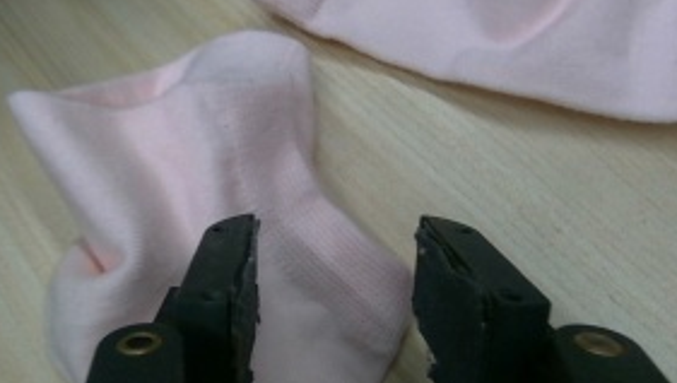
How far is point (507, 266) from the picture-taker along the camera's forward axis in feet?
0.264

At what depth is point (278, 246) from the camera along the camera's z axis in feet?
0.327

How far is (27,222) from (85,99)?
0.047 metres

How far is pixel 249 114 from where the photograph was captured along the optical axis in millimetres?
105

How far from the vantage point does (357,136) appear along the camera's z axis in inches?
5.57

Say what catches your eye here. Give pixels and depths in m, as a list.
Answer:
- larger sock [562,10]: 0.135 m

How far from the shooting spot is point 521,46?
13.6 cm

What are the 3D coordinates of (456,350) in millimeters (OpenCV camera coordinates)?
(17, 23, 77)

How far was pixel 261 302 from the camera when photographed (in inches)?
3.80

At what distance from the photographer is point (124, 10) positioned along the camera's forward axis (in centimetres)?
16.6

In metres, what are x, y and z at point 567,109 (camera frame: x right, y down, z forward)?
(0.057, -0.020, 0.139)

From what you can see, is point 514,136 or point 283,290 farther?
point 514,136

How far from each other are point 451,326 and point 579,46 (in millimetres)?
84

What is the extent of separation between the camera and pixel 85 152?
3.78 inches

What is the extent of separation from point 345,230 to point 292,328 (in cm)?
2.2

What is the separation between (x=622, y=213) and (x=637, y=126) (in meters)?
0.023

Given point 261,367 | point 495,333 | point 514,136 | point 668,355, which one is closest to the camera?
point 495,333

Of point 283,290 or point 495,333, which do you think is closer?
point 495,333
